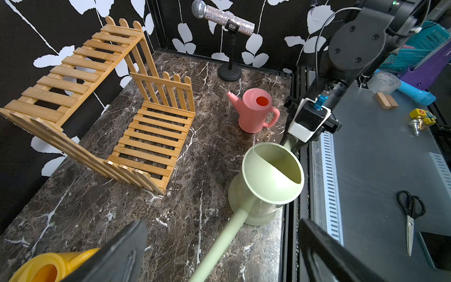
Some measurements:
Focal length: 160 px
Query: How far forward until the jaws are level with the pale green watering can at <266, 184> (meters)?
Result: 0.138 meters.
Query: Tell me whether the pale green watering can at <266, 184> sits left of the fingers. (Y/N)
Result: N.
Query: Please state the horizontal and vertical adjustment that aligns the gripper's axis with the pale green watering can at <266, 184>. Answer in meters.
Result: 0.075 meters to the right / 0.097 meters down.
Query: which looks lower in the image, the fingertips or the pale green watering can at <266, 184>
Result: The fingertips.
